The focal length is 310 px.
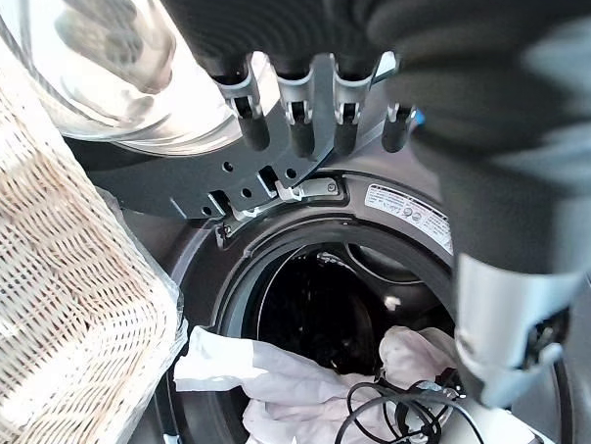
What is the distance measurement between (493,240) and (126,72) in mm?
264

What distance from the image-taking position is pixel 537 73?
4.4 cm

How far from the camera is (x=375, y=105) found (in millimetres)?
298

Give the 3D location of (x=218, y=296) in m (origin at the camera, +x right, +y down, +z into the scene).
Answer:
(-0.104, 0.100, 0.416)

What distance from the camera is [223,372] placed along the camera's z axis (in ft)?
1.19

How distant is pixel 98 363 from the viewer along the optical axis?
275 mm

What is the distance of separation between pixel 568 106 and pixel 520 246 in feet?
0.09

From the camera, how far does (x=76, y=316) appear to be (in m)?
0.27

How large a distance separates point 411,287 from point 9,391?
2.195 ft

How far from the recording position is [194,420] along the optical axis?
1.368 ft

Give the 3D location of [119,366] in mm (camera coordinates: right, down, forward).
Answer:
(-152, 125, 269)

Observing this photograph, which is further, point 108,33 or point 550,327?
point 108,33

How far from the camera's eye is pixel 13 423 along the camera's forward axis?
0.23 meters

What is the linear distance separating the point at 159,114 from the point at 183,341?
0.686ft

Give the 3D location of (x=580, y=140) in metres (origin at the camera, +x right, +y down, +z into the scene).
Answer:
(0.047, -0.013, 0.049)

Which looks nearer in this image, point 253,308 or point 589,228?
point 589,228

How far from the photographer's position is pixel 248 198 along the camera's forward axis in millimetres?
336

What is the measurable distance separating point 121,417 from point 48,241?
148 millimetres

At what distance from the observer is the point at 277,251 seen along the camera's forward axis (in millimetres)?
387

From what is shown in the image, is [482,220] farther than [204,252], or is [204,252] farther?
[204,252]

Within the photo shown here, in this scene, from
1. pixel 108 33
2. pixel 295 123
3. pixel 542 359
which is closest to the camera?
pixel 542 359

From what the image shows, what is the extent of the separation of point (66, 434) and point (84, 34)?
28.9 centimetres

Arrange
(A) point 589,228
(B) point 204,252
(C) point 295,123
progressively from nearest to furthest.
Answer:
(A) point 589,228
(C) point 295,123
(B) point 204,252
